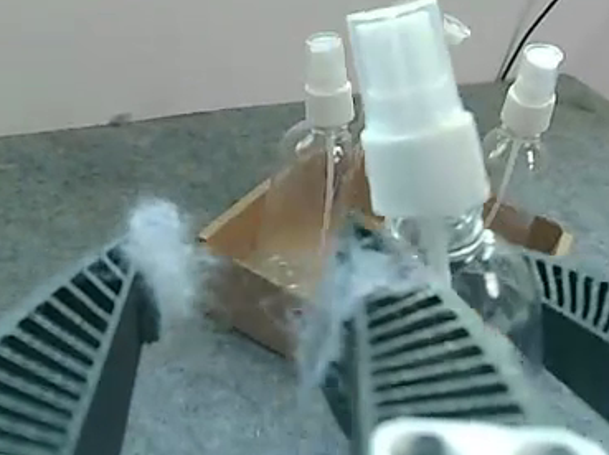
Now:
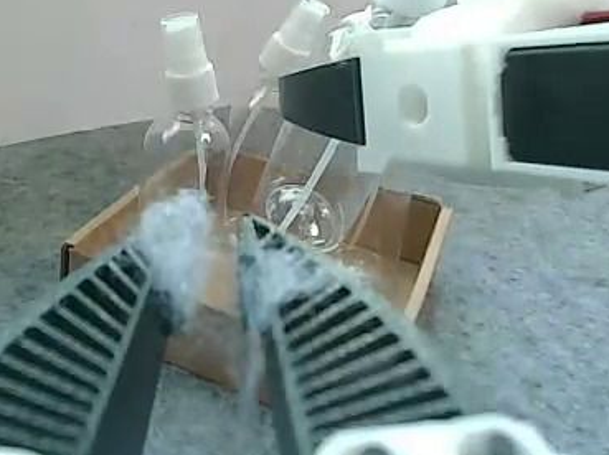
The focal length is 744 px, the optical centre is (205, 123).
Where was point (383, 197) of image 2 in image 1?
[504, 214]
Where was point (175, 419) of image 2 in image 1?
[287, 413]
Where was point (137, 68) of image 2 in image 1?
[263, 56]
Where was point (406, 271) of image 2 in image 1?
hidden
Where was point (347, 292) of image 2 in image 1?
on the gripper
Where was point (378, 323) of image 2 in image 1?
on the gripper
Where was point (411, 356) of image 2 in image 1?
on the gripper
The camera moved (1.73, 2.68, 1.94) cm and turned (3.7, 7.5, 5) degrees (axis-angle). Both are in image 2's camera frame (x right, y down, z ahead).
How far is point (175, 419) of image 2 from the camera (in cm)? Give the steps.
Match in image 1: (287, 413)
Lens distortion: small
With the camera's turn undone = (287, 413) rotated by (-3.7, -7.5, -5) degrees = (218, 463)
Disparity in y = 463 - 419 = 44 px
Pixels from centre = 463 - 123 = 340 px
Depth = (focal length * move down - pixels from centre * move ahead) / disparity = (744 * 2.68 - 340 * 1.94) / 44 = (1993.92 - 659.6) / 44 = 1334.32 / 44 = 30.3 cm
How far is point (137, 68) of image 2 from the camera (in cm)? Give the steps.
Match in image 1: (263, 56)
Lens distortion: small
With the camera's turn undone = (263, 56) rotated by (-3.7, -7.5, -5) degrees = (162, 104)
Disparity in y = 104 - 68 = 36 px
Pixels from centre = 104 - 123 = -19 px
Depth = (focal length * move down - pixels from centre * move ahead) / disparity = (744 * 2.68 - (-19) * 1.94) / 36 = (1993.92 - (-36.86)) / 36 = 2030.78 / 36 = 56.4 cm
